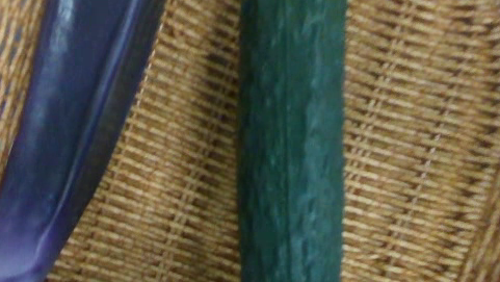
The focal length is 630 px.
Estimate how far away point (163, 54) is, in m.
0.26
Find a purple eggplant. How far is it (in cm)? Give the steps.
Pixel: (100, 23)
Endpoints: (11, 151), (100, 178)
Span in pixels = sqrt((100 - 11)^2 + (178 - 151)^2) = 93 px
Actual span: about 3.5 cm
Distance = focal length * actual span / span in pixels = 630 * 3.5 / 93 = 23.7 cm
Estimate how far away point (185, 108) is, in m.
0.26
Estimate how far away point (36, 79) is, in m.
0.24
